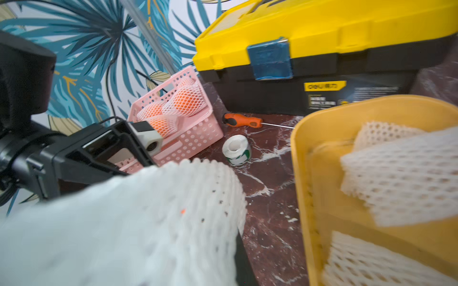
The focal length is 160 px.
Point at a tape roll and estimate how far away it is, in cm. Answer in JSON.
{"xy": [236, 146], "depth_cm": 32.5}
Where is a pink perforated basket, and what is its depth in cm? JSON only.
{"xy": [199, 131], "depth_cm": 34.9}
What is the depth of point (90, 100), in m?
0.570
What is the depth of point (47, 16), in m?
0.473
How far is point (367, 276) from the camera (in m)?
0.127
